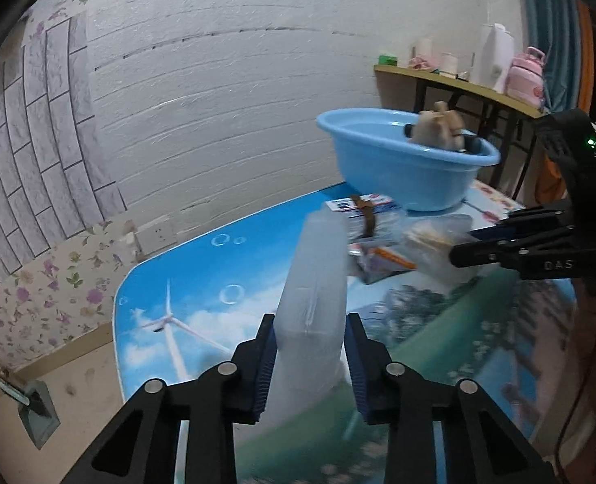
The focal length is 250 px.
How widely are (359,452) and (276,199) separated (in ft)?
2.603

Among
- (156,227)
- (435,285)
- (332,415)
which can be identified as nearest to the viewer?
(332,415)

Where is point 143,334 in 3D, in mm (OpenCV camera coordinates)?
(-135, 78, 176)

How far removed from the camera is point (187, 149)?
59.2 centimetres

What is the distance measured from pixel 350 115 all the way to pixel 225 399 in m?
0.415

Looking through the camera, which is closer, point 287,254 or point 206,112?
point 287,254

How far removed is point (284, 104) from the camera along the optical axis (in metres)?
0.665

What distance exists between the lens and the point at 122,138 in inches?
18.52

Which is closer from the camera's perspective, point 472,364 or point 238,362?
point 238,362

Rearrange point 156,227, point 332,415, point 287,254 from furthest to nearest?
point 156,227
point 287,254
point 332,415

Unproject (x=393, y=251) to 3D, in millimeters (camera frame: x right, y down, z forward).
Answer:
(81, 8, 201)

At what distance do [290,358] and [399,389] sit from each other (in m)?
0.063

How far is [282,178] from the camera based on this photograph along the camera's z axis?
809 mm

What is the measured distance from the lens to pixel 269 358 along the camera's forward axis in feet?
0.302

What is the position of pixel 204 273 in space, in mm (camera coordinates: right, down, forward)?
(-92, 30, 231)

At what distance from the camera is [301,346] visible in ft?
0.346

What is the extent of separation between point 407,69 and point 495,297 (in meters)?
0.789

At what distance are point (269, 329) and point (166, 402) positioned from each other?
0.055 metres

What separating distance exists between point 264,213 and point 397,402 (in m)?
0.269

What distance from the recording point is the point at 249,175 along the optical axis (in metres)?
0.739

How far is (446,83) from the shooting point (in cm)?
53.3

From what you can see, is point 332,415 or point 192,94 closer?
point 332,415

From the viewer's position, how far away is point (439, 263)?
0.635 feet
